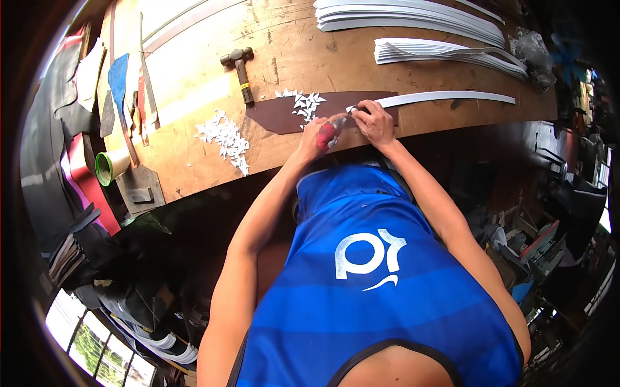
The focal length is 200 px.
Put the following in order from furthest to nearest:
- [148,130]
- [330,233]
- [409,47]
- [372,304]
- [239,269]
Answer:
1. [148,130]
2. [409,47]
3. [330,233]
4. [239,269]
5. [372,304]

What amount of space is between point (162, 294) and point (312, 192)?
63.76 inches

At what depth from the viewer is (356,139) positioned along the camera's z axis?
20.48 inches

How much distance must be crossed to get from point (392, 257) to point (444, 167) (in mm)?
1543

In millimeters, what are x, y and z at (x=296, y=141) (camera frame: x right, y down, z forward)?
(-65, -141, 517)

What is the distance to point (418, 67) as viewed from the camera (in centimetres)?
43.5

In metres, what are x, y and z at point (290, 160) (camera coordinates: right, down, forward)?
(-0.067, -0.072, 0.424)

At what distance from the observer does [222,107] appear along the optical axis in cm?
46.4

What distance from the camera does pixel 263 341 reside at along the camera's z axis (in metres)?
0.152

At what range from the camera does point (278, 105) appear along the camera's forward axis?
0.474m

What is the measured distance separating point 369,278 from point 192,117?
59.6cm

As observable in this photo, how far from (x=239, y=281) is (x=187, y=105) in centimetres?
51.3

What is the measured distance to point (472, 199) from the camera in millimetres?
1480

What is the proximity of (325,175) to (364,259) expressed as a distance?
11.91 inches

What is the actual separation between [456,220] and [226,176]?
1.938 feet

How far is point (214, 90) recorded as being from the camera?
17.22 inches

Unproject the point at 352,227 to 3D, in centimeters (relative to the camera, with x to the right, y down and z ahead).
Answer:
(5.2, 5.4, 31.9)

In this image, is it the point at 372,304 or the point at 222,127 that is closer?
the point at 372,304

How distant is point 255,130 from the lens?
49.8 centimetres

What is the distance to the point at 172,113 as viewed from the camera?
0.445m

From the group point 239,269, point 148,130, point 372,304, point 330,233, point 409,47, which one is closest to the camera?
point 372,304

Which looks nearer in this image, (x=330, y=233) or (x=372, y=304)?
(x=372, y=304)
